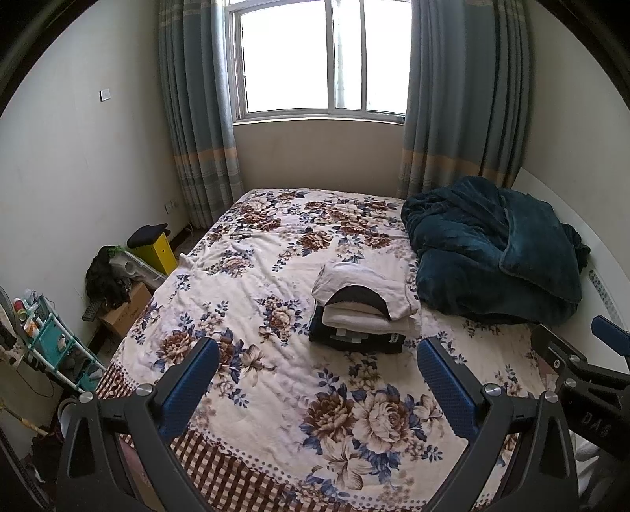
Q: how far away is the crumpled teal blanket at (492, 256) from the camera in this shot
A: Estimated at 27.7 in.
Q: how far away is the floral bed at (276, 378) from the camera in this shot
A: Estimated at 25.7 in.
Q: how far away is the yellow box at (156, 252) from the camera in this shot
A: Estimated at 58.8 in.
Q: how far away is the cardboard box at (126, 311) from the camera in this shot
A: Estimated at 46.0 in.
